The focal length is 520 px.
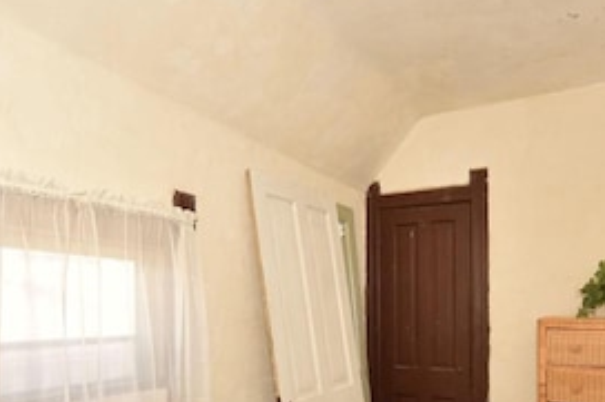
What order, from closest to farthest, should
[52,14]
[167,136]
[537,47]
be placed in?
[52,14]
[167,136]
[537,47]

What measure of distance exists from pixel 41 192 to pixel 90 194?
0.61 feet

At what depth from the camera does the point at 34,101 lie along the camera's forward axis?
185 centimetres

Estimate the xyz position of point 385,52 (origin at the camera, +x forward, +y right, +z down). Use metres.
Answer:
(2.99, 0.46, -0.75)

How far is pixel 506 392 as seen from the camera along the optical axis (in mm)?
3176

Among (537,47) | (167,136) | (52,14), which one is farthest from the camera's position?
(537,47)

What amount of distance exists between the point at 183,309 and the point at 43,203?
0.68m

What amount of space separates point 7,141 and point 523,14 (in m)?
2.26

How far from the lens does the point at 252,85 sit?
2634 mm

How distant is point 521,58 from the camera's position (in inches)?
119

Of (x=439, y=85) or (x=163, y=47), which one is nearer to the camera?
(x=163, y=47)

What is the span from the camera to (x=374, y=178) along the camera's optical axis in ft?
12.7

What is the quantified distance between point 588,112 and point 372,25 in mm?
1560

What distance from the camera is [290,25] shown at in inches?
101

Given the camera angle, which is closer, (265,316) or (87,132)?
(87,132)

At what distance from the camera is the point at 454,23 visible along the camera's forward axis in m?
2.71

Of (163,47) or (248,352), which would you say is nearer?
(163,47)

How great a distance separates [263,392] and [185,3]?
1.82 m

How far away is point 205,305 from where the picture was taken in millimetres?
2351

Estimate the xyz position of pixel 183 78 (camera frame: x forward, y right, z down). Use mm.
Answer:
(2371, -485, -472)

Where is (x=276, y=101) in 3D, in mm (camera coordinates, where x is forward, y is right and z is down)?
(2807, -114, -462)

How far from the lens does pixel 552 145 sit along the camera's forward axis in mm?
3359

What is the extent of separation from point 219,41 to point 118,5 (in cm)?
46
